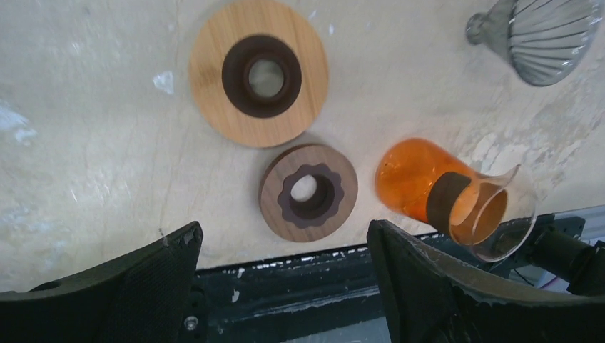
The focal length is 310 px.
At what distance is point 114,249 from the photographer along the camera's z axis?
10.72 inches

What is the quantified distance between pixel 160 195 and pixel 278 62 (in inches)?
6.12

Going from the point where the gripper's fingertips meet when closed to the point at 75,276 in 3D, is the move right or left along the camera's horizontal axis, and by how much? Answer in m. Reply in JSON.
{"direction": "left", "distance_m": 0.054}

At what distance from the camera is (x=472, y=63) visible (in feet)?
1.134

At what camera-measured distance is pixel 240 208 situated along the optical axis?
0.303 metres

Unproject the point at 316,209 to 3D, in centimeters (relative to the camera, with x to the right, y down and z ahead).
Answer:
(0.9, 3.5, 31.1)

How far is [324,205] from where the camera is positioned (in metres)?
0.310

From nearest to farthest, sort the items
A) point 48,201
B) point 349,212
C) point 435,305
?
point 435,305 < point 48,201 < point 349,212

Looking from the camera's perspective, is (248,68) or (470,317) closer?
(470,317)

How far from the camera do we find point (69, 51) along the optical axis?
218 millimetres

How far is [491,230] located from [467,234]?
2.2cm

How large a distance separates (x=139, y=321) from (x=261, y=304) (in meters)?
0.272

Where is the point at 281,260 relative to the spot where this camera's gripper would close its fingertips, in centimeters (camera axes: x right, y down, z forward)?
(-2.1, 7.0, 19.0)

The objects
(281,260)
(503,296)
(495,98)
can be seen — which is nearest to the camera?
(503,296)

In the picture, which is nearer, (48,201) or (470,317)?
(470,317)

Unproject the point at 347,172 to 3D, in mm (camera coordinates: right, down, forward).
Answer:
(39, -2, 302)

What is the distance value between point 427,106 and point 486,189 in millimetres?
135

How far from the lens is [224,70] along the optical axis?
9.68 inches

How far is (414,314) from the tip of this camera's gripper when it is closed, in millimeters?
68

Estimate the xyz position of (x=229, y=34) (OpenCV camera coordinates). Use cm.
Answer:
(-6.1, -11.0, 24.1)

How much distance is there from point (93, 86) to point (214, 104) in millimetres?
89

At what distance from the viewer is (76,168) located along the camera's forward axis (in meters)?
0.243

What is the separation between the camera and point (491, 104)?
14.74 inches

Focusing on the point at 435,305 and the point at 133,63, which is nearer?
the point at 435,305

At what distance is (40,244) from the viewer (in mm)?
251

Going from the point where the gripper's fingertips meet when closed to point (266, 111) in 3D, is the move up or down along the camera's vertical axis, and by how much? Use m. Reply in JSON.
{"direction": "up", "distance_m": 0.080}

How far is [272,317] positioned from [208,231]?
131 mm
